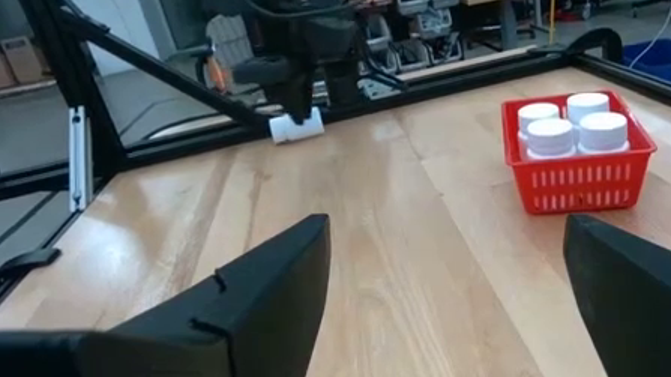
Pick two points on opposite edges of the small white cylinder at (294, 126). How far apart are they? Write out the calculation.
Physical span: about 7.3 cm
Edges: (270, 132), (320, 120)
Apparent span = sqrt((320 - 270)^2 + (132 - 120)^2) = 51 px
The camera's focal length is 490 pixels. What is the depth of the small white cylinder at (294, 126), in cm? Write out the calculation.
Distance = focal length * physical span / apparent span = 490 * 7.3 / 51 = 70.1 cm
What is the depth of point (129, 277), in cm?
44.4
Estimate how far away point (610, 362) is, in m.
0.087
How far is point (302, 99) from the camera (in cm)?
61.5
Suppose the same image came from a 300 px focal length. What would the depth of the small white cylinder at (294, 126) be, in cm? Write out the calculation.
Distance = focal length * physical span / apparent span = 300 * 7.3 / 51 = 42.9 cm
